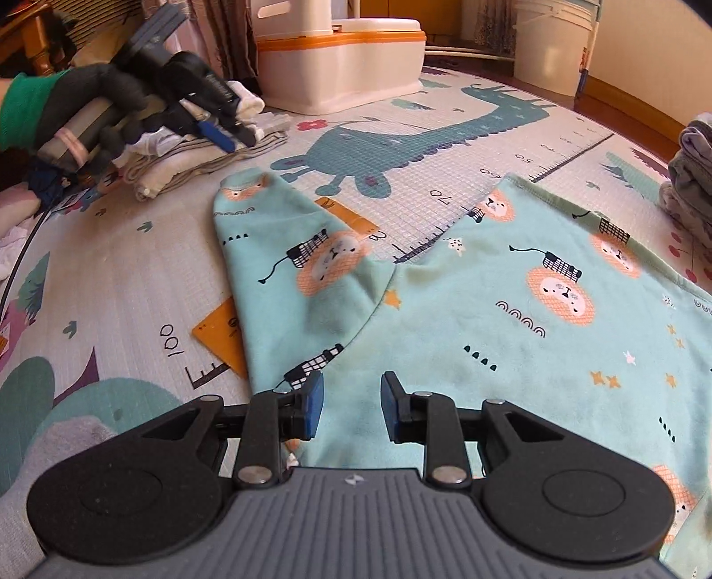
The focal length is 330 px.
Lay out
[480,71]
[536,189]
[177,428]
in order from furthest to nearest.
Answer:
[480,71] > [536,189] > [177,428]

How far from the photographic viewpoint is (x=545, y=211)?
31.2cm

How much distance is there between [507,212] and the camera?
1.019 feet

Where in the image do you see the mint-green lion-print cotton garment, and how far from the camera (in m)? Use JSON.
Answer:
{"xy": [511, 311], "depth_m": 0.232}

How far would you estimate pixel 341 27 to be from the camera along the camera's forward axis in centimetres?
50.5

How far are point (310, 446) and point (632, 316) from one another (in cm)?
28.9

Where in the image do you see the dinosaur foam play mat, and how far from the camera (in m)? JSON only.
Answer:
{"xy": [133, 267], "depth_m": 0.302}

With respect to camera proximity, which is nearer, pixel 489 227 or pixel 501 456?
pixel 501 456

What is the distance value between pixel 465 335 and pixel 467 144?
1.189 ft

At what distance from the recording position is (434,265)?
0.840 feet

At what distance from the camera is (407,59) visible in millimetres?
592

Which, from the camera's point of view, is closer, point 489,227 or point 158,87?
point 158,87

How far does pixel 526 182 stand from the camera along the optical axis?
13.10 inches

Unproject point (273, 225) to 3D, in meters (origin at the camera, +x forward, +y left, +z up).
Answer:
(0.306, 0.075, 0.072)

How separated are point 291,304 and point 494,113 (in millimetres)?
618

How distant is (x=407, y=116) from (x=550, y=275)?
0.430 meters

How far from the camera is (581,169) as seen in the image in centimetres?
41.4

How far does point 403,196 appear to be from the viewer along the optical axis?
0.348 metres

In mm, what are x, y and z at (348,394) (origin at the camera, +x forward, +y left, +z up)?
(193, 2, -56)
